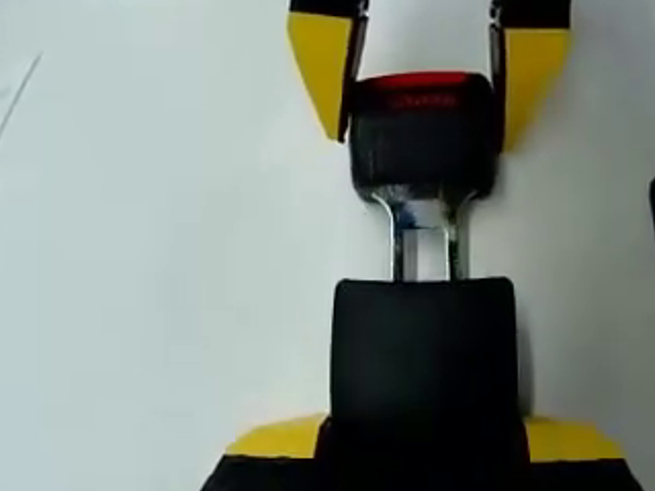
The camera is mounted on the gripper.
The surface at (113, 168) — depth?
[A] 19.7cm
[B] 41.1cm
[A] 19.7cm
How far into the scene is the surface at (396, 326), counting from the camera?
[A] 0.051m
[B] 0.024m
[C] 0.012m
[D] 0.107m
[D] 0.107m
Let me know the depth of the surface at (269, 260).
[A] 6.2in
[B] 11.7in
[A] 6.2in
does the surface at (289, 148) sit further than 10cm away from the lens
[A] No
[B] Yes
[B] Yes
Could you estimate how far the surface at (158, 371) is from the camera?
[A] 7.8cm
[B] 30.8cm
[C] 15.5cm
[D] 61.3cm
[C] 15.5cm
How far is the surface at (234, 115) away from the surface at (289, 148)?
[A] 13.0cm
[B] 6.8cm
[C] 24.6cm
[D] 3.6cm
[D] 3.6cm
